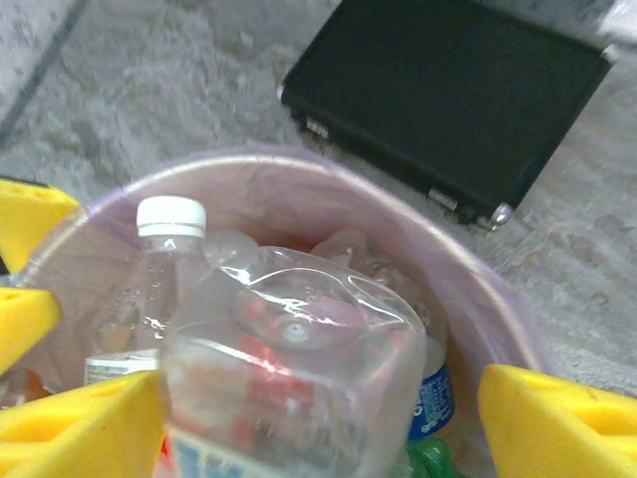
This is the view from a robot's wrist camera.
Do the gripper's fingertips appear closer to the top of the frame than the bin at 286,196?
no
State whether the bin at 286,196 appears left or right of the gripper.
left
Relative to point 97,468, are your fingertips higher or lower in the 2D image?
higher
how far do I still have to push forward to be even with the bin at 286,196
approximately 110 mm
